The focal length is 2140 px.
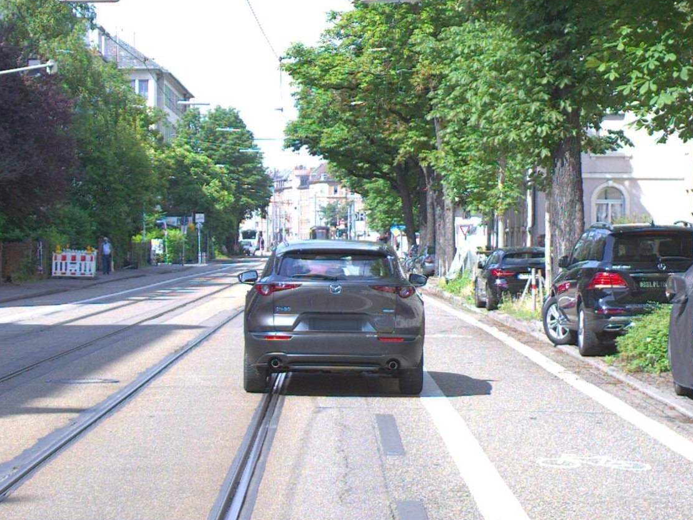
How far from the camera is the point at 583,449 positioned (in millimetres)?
16125

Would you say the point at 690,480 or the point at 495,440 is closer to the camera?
the point at 690,480

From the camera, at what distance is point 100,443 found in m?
15.9

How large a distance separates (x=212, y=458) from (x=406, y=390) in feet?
23.2

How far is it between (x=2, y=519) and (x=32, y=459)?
3125mm

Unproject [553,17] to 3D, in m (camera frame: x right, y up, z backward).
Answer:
(3.56, 4.14, -36.81)

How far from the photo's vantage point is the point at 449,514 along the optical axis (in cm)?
1206

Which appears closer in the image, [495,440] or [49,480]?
[49,480]

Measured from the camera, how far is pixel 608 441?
55.1ft

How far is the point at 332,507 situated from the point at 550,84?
83.7ft

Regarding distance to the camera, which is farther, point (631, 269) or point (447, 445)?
point (631, 269)

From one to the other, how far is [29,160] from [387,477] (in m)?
58.7

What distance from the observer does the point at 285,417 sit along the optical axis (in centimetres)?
1898

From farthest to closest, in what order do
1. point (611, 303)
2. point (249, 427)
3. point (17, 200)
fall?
1. point (17, 200)
2. point (611, 303)
3. point (249, 427)

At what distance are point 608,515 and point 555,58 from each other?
24828 millimetres

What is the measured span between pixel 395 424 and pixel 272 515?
5.66 meters

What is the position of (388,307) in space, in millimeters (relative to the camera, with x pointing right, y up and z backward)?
(399, -446, -20192)

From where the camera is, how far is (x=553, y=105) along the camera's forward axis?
3685 centimetres

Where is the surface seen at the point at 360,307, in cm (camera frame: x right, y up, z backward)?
(13, -44, -2016)

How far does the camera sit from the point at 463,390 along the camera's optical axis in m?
21.8

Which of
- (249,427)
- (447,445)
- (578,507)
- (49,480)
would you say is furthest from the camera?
(249,427)

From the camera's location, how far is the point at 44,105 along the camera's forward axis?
72.3 m

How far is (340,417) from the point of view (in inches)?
721
